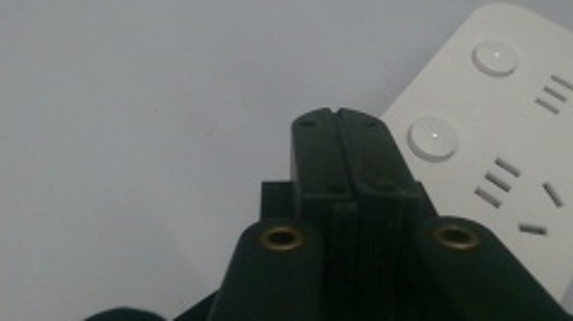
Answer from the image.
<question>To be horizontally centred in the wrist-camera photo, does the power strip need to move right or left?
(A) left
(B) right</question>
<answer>A</answer>
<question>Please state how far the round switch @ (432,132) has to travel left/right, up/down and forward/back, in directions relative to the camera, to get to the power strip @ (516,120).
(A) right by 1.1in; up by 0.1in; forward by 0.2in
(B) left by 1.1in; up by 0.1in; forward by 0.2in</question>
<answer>A</answer>
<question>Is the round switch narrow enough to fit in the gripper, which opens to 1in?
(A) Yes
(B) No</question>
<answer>A</answer>
